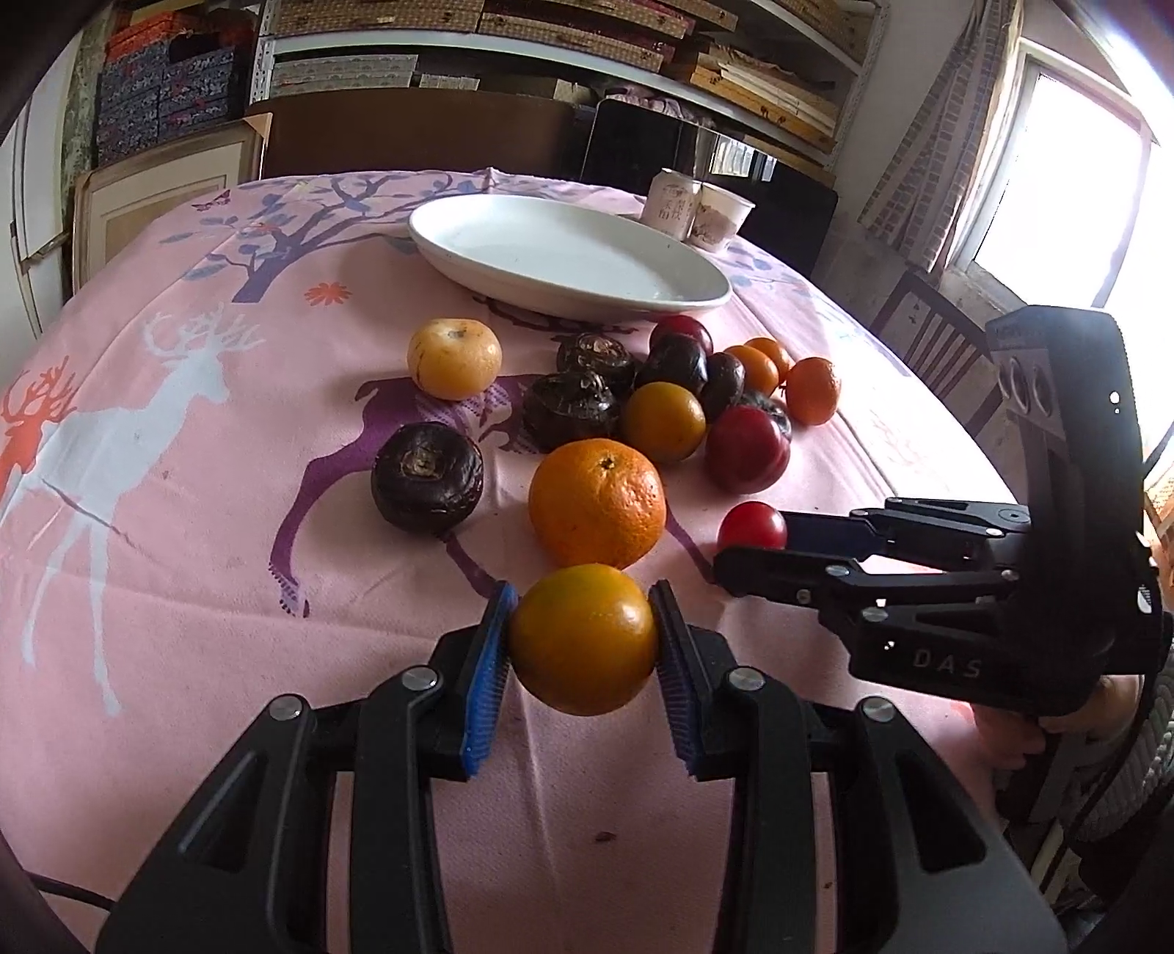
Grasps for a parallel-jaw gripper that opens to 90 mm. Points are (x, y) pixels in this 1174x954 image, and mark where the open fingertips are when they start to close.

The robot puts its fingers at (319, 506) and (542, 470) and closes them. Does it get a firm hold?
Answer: No

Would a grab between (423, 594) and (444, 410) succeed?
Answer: Yes

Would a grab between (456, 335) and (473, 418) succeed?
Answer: Yes

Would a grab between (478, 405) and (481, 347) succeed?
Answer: Yes

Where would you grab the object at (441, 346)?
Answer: [[370, 361], [541, 377]]

